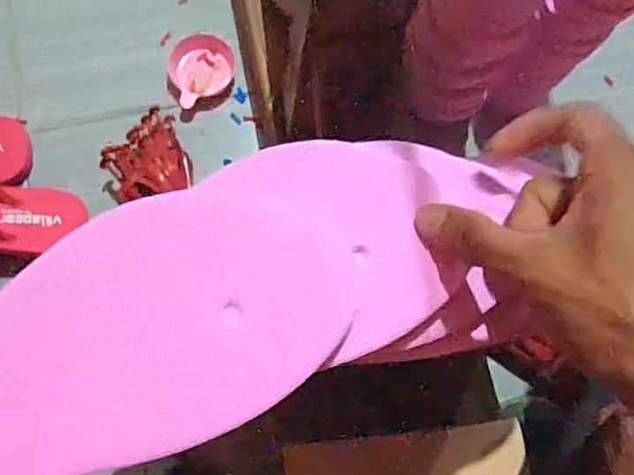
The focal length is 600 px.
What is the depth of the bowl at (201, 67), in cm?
65.3
